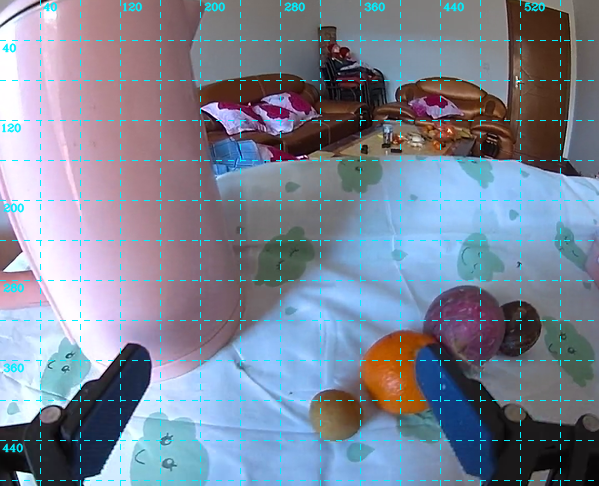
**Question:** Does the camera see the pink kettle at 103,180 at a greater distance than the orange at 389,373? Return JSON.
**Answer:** {"estimate": false}

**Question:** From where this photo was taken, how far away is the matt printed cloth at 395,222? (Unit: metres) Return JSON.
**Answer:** {"estimate_m": 0.283}

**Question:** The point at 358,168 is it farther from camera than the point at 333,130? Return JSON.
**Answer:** {"estimate": false}

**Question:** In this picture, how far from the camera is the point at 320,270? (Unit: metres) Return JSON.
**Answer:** {"estimate_m": 0.253}

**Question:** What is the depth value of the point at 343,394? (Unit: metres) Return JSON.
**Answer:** {"estimate_m": 0.142}

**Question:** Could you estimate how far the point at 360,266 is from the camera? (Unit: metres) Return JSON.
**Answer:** {"estimate_m": 0.261}

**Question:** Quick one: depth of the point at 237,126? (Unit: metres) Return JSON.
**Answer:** {"estimate_m": 2.133}

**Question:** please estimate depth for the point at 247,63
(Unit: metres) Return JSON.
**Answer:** {"estimate_m": 2.934}

